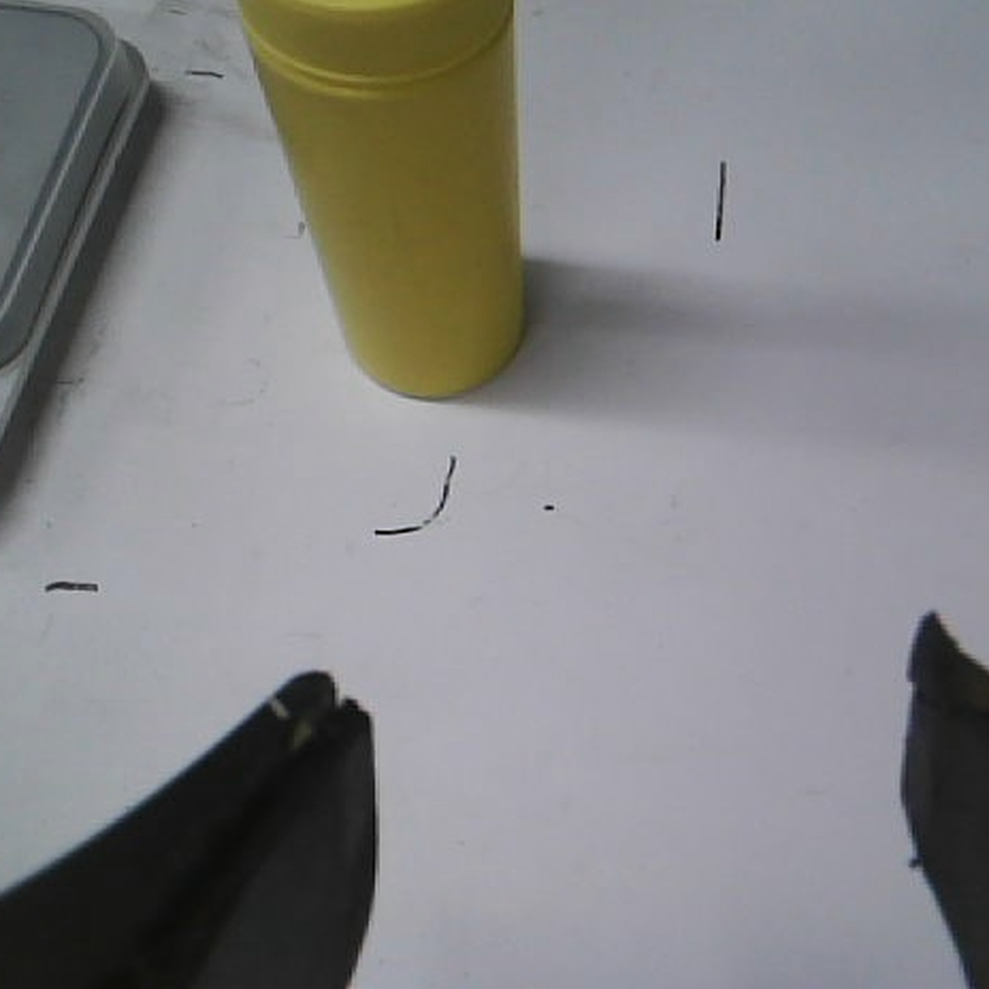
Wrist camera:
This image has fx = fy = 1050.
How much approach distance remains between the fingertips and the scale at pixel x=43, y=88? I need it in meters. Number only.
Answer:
0.284
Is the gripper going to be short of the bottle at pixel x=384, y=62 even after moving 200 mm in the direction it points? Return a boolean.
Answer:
false
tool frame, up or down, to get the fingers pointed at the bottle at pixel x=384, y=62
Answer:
up
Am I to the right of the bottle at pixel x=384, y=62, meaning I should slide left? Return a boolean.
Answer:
true
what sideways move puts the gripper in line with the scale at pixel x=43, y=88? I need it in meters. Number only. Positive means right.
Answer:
-0.199
